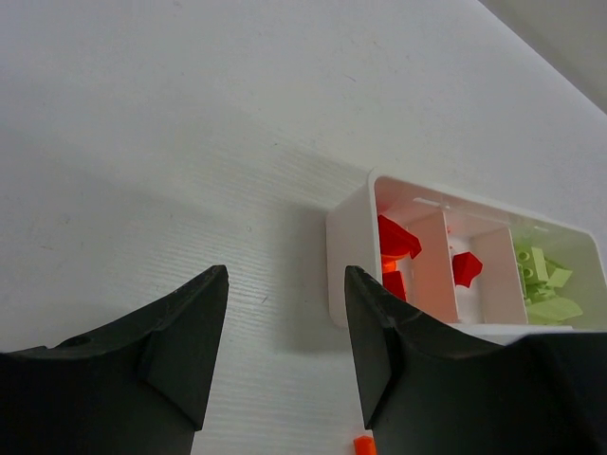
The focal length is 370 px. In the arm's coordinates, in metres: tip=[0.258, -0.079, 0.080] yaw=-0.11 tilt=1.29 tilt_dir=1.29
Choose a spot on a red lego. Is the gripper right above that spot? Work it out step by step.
Red lego: at (467, 264)
Going straight down, the gripper lands at: (225, 303)
Offset right in the image: about 0.196 m
Offset up in the image: about 0.044 m
Image right, in the arm's axes = (cos(yaw), sin(yaw)) = (cos(-0.11), sin(-0.11)) = (0.994, -0.110)
Image up, in the arm's axes = (-sin(yaw), cos(yaw)) = (0.110, 0.994)
Move = offset right * image right + offset up * image up = 0.196 * (0.994, -0.110) + 0.044 * (0.110, 0.994) = (0.200, 0.022) m
Target = tip + move = (0.258, -0.079) + (0.200, 0.022) = (0.458, -0.057) m
Length of the move = sqrt(0.200^2 + 0.022^2) = 0.201 m
Lined up (within 0.02 m)? 0.201 >= 0.02, so no
